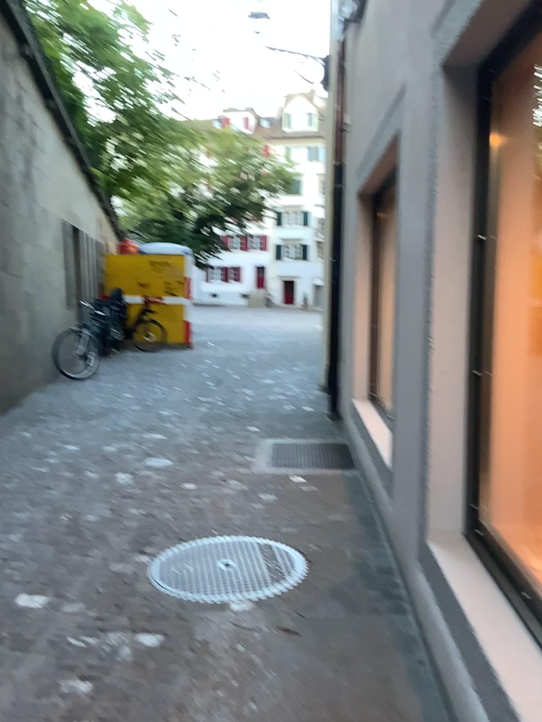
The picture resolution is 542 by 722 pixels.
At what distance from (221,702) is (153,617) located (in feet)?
2.16

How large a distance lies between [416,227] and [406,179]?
39 cm

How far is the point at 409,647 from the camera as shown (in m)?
2.62

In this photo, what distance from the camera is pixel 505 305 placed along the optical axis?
8.55ft

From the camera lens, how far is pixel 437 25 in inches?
98.8

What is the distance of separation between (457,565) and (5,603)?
177 centimetres

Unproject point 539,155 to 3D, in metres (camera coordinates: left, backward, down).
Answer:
(-0.94, -2.54, -0.72)

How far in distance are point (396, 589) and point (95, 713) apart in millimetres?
1356

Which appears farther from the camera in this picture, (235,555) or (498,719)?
(235,555)

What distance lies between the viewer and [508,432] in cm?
266

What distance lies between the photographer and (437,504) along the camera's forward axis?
8.92ft

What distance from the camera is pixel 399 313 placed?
3232mm

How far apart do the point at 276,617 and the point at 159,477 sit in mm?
2183

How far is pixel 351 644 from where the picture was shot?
2659 millimetres

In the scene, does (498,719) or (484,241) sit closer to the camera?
(498,719)

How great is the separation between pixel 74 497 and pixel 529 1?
11.6ft

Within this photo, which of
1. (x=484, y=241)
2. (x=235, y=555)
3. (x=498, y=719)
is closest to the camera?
(x=498, y=719)

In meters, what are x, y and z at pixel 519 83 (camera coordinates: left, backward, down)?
(-0.87, -2.53, -0.97)

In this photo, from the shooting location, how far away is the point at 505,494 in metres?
2.69

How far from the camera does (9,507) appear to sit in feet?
13.5

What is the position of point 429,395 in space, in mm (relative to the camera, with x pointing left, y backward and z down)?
(-586, -2703, 124)

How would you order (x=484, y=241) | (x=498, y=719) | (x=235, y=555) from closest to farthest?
(x=498, y=719)
(x=484, y=241)
(x=235, y=555)
